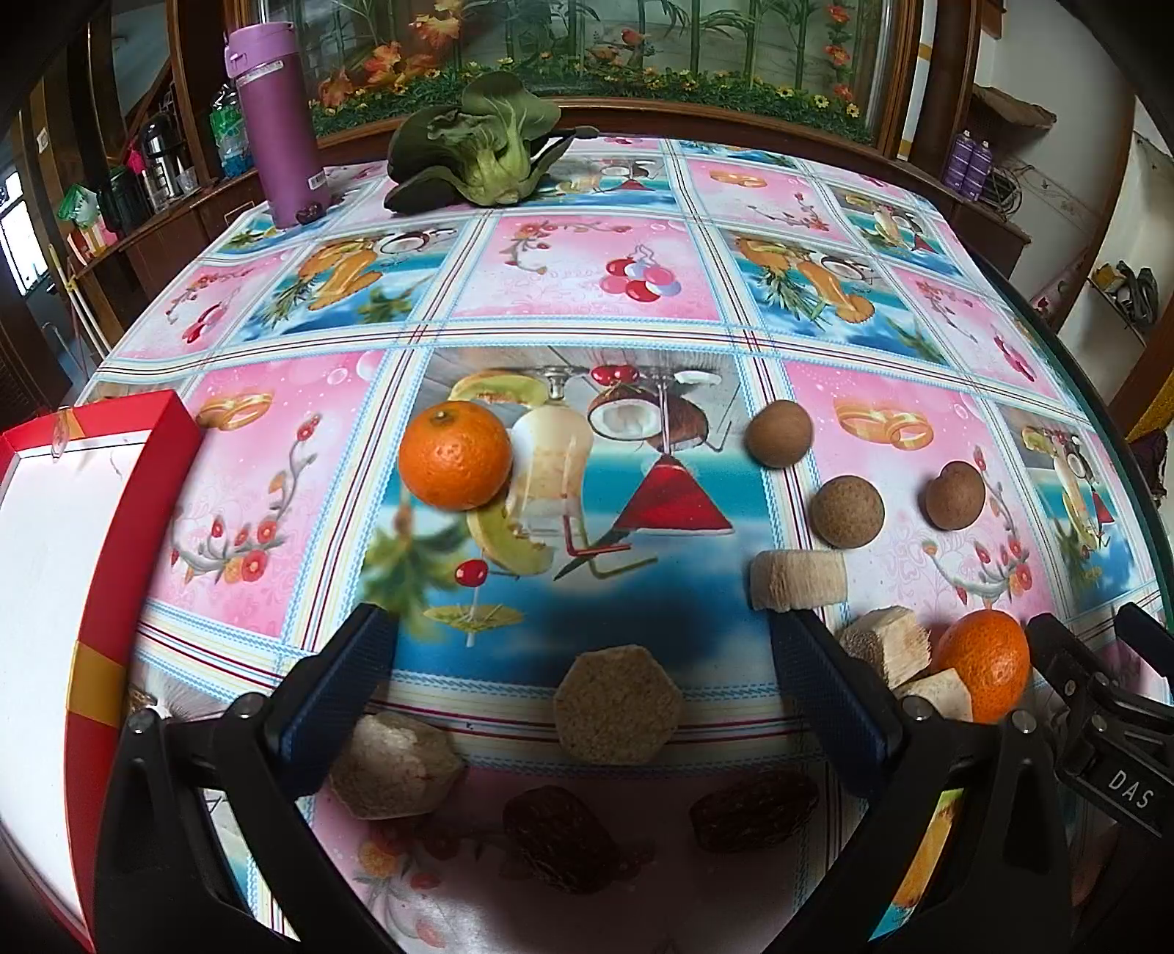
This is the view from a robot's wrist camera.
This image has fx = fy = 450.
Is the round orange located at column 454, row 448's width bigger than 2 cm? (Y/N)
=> Y
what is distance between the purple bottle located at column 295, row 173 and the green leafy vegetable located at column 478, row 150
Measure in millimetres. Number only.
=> 198
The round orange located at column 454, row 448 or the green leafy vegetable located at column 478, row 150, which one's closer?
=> round orange
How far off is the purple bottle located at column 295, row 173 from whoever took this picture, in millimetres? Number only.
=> 264
